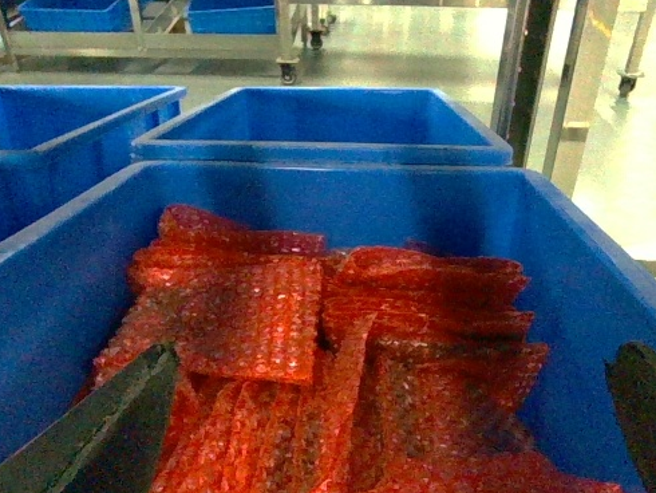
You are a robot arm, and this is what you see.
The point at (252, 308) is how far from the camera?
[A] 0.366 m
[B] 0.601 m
[A]
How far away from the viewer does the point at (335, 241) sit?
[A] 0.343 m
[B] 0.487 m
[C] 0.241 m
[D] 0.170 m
[B]
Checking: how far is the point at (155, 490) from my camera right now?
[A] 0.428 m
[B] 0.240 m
[B]
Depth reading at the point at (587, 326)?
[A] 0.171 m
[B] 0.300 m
[B]
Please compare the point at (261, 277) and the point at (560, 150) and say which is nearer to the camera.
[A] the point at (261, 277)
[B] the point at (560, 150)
[A]
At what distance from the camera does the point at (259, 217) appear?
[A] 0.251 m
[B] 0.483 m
[B]
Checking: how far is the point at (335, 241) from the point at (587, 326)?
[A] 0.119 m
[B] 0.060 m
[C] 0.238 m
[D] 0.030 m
[C]
